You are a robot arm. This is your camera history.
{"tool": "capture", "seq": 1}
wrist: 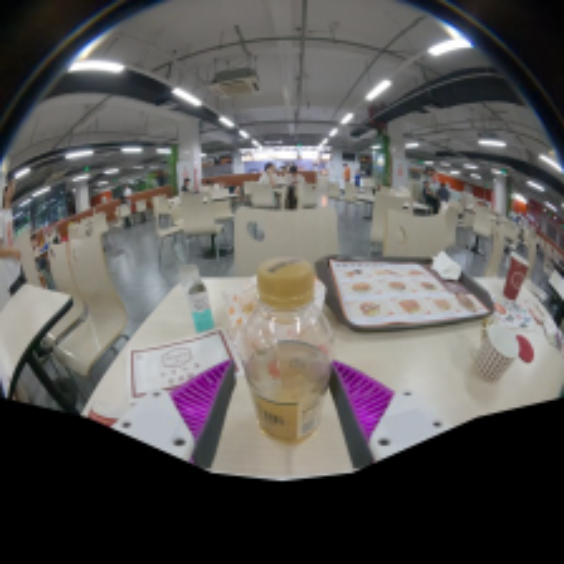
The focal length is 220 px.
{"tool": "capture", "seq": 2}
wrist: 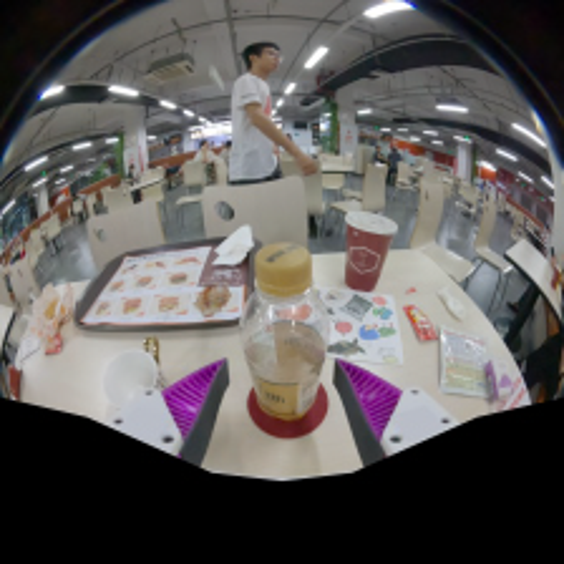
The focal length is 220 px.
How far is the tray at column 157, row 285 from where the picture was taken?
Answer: 388 mm
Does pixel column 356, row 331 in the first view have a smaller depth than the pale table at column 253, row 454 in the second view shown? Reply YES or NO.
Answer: NO
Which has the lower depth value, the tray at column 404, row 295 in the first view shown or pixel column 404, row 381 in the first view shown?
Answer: pixel column 404, row 381 in the first view shown
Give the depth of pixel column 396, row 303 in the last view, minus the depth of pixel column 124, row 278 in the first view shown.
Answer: -1891 mm
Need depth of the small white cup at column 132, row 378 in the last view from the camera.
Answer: 191 mm
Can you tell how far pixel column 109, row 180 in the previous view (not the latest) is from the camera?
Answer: 5158 mm
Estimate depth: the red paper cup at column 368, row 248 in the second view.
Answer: 317 mm
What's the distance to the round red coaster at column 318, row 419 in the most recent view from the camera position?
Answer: 197 mm
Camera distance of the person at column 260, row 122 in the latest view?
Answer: 613 mm
